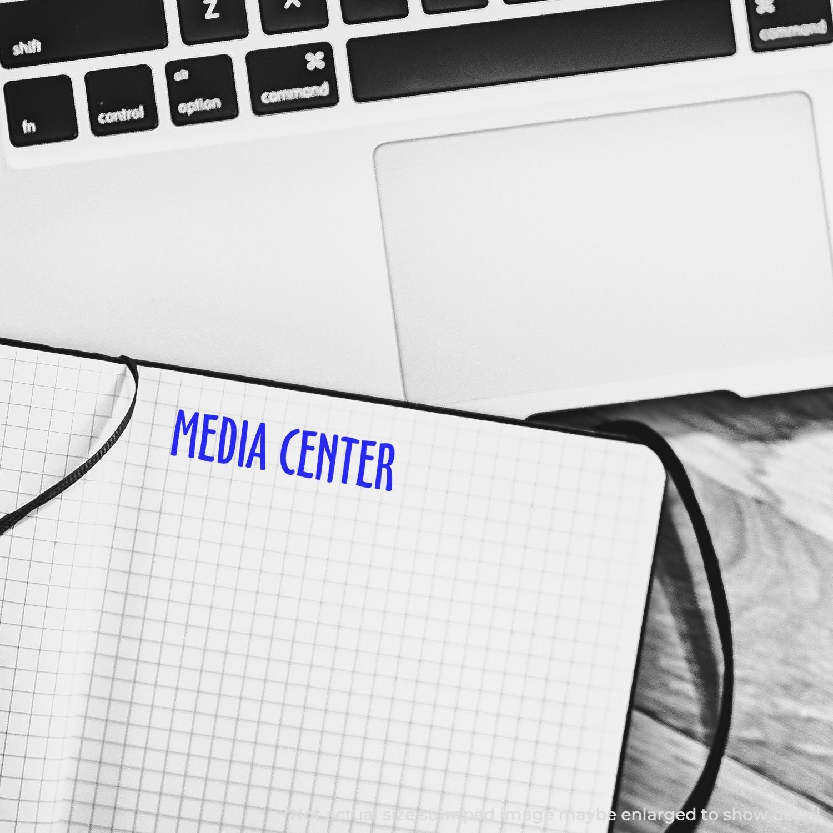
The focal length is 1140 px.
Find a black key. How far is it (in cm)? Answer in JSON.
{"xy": [291, 78], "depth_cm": 26.4}
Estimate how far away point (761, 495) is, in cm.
29.1
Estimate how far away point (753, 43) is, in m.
0.270
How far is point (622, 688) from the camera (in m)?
0.257
